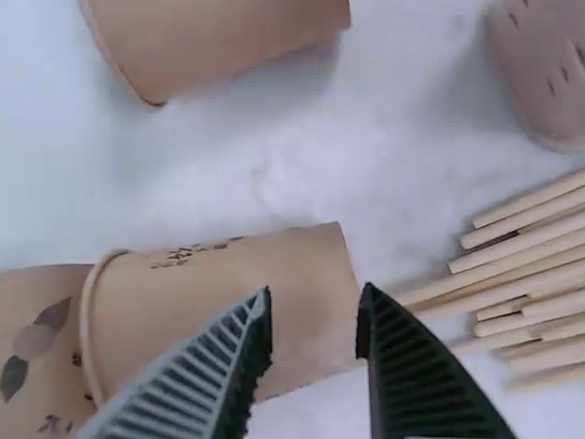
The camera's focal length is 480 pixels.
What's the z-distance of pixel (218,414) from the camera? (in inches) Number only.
3.5
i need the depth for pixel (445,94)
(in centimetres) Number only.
19.1
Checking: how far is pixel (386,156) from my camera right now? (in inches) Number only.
7.7
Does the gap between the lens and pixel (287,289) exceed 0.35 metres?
No.
